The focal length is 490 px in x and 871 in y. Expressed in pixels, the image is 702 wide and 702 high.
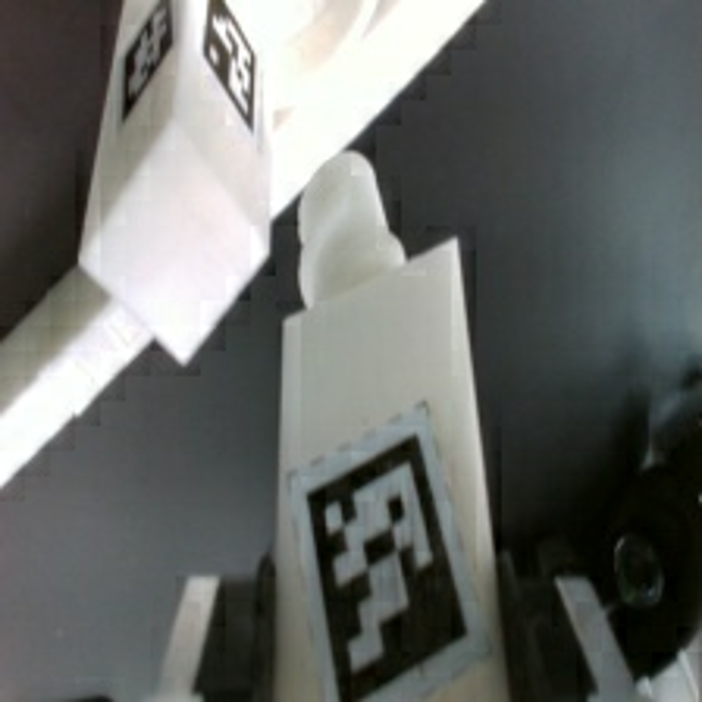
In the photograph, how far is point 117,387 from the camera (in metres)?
0.278

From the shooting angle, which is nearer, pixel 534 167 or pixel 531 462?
pixel 534 167

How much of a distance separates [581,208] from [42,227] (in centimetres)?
30.1

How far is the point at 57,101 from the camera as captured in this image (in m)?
0.204

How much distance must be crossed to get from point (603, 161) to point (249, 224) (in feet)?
0.820

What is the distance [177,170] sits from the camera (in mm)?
126

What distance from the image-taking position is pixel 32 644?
0.364 m

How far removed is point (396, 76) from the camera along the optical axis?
205mm

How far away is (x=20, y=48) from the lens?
0.191 metres

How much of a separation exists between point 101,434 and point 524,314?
278mm

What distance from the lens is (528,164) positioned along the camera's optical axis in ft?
0.946

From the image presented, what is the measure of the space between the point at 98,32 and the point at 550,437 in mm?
381

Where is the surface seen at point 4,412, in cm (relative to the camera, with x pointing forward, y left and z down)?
(22.7, 16.1, 1.7)

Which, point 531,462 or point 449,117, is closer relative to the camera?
point 449,117

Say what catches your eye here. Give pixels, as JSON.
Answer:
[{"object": "held leg", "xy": [377, 408]}]

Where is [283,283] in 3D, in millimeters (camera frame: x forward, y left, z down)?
(277, 41, -20)

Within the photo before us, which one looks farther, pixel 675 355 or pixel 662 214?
pixel 675 355

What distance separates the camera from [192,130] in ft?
0.412
